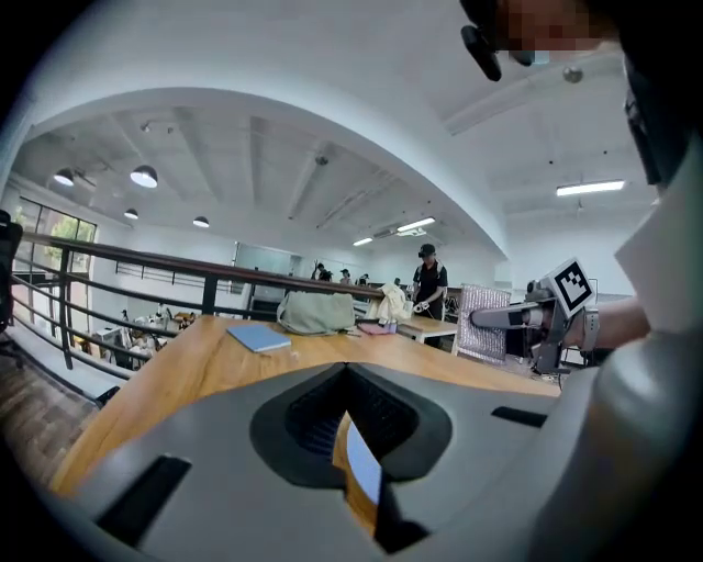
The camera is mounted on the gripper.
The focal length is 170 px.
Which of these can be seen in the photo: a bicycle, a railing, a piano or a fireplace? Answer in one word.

Railing

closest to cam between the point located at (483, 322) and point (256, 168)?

point located at (483, 322)

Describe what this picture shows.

A fisheye view over a gripper shows a wooden table with a bag and other items on it, beside a railing in a bright white room where people are standing in the background.

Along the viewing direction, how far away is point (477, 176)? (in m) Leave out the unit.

2.11

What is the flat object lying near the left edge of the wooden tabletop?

It is a blue book or notebook.

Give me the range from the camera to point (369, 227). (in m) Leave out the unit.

5.65

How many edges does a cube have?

A cube has twelve edges.

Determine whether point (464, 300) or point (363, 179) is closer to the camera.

point (464, 300)

